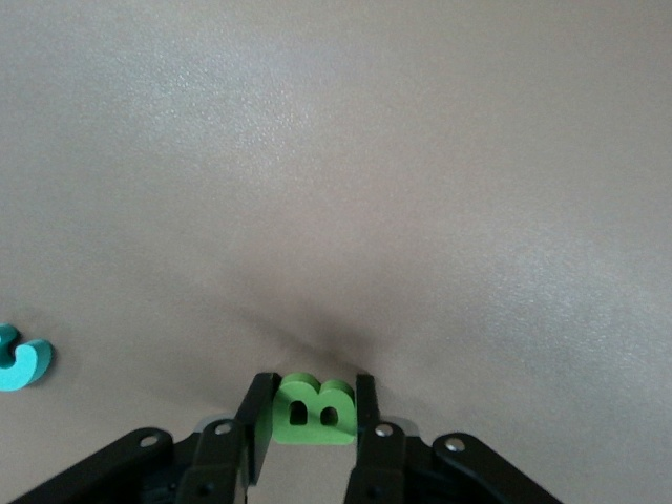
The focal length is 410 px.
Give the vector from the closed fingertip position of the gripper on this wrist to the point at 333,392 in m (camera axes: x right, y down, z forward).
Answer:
(0.008, -0.013, -0.016)

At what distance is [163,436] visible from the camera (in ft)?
0.367

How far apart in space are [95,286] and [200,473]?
96 mm

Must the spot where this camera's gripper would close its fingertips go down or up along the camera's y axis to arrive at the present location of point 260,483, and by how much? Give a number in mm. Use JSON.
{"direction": "down", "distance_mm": 29}

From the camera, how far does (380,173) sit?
0.148 metres

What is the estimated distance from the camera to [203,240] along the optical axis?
151 mm

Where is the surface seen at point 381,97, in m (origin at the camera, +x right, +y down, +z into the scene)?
(0.015, -0.057, 0.145)

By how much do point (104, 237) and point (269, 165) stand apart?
0.223 feet

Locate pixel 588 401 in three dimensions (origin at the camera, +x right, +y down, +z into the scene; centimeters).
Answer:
(9.7, 5.6, 15.7)

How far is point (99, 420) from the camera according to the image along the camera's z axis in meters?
0.160

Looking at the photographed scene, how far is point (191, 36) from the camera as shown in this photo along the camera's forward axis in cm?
14.3

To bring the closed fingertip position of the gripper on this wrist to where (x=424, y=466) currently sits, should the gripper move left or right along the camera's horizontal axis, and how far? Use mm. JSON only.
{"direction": "right", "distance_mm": 33}

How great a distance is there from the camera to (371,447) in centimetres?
10.8

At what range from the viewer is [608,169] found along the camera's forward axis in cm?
14.7

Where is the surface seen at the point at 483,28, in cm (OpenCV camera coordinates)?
(5.1, -8.0, 14.2)

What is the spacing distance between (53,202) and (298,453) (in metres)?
0.134

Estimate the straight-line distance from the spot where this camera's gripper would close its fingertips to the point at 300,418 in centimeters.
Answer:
1.5

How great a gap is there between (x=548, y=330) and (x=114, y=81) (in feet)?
0.605

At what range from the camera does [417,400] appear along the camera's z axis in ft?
0.516

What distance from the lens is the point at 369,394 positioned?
14.3 cm

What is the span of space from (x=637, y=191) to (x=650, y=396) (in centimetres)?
7.9

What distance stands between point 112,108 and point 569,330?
188mm
